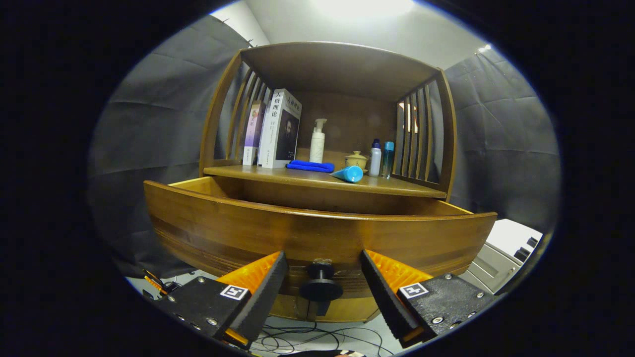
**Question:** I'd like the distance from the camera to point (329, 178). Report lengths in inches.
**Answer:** Around 13.4 in

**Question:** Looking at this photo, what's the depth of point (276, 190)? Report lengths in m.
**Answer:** Around 0.419 m

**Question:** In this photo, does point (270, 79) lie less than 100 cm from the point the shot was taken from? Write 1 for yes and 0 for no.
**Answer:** 1

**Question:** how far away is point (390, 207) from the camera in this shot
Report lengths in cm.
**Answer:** Around 42.0 cm

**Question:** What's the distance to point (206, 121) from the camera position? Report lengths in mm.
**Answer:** Around 263 mm

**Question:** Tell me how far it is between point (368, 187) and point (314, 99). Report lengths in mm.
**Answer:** Around 532 mm

